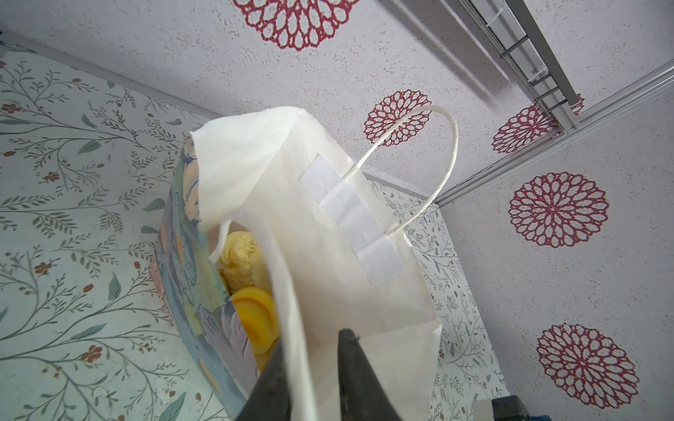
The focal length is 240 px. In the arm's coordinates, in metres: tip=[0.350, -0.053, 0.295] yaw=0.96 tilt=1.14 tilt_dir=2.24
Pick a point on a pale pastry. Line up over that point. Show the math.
Pale pastry: pixel (240, 262)
Spot straight below the gripper: (193, 368)
Error right in the image ~ 0.014 m
Error up in the image ~ 0.102 m
Image right, in the arm's axes = (cos(yaw), sin(yaw)) = (cos(0.96), sin(0.96)) = (0.574, 0.819)
Image up, in the arm's axes = (-sin(yaw), cos(yaw)) = (-0.819, 0.574)
Move = error right * image right + error up * image up = 0.014 * (0.574, 0.819) + 0.102 * (-0.819, 0.574) = (-0.076, 0.070) m
Target = tip + move = (0.350, -0.053) + (-0.076, 0.070) = (0.274, 0.017) m
Length of the move = sqrt((-0.076)**2 + 0.070**2) = 0.103 m
Lined up before moving (within 0.02 m)? 0.103 >= 0.02, so no
